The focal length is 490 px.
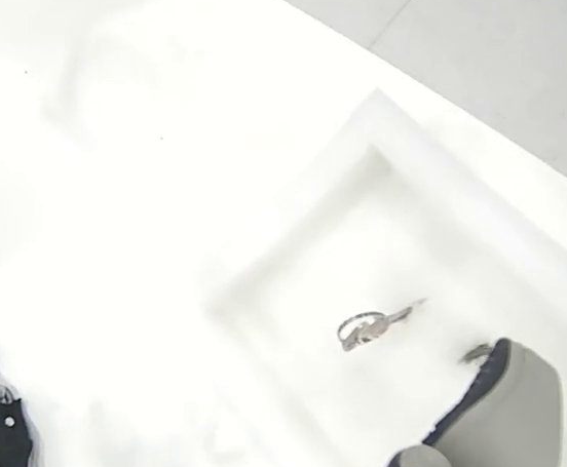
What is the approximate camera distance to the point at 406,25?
973 mm

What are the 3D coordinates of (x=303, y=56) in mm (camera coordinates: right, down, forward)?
(9, -106, 330)

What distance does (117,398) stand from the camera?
323 mm

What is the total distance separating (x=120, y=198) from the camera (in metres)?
0.353

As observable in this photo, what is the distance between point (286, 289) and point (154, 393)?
0.115 meters

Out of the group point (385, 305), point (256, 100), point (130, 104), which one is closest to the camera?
point (385, 305)

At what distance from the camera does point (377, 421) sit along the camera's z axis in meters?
0.264

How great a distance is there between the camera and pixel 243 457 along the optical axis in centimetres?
28.8

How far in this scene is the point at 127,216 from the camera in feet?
1.144

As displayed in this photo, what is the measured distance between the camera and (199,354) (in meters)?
0.311

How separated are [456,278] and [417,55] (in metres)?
0.764

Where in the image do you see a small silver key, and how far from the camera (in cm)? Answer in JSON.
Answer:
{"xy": [372, 327], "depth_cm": 27.8}

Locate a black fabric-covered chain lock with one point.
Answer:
[1,426]

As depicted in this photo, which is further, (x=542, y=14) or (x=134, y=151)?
(x=542, y=14)

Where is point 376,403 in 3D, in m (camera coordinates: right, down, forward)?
(0.049, 0.091, 0.266)

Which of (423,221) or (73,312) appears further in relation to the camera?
(73,312)

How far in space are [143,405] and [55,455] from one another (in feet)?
0.300

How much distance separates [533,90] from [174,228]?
753 millimetres

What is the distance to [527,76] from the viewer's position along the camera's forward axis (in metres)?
0.898
